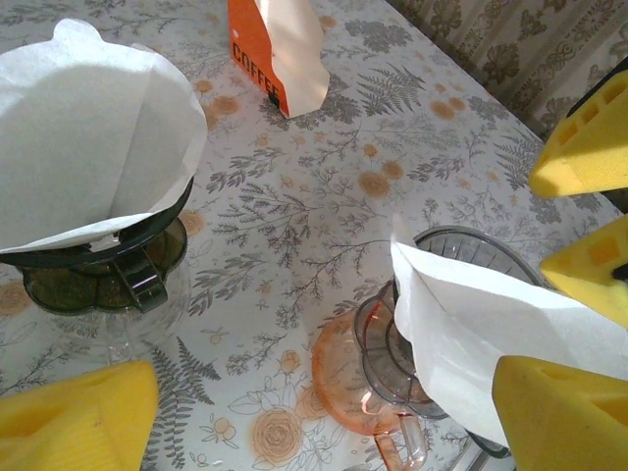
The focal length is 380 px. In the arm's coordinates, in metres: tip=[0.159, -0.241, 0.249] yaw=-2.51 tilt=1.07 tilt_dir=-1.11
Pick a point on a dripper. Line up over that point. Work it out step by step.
Dripper: at (378, 358)
Going straight down, the gripper lands at: (229, 451)
Gap right in the image: about 0.082 m
Gap up in the image: about 0.049 m
Image right, in the arm's axes = (cos(yaw), sin(yaw)) = (cos(-2.51), sin(-2.51)) = (-0.807, -0.590)
Image up, in the arm's axes = (-sin(yaw), cos(yaw)) = (0.590, -0.807)
Move = gap right * image right + gap up * image up = 0.082 * (-0.807, -0.590) + 0.049 * (0.590, -0.807) = (-0.037, -0.088) m
Goal = tip + move = (0.159, -0.241) + (-0.037, -0.088) = (0.122, -0.329) m
Distance to move = sqrt((-0.037)^2 + (-0.088)^2) = 0.095 m
Already lined up (within 0.02 m)? 0.095 >= 0.02, so no
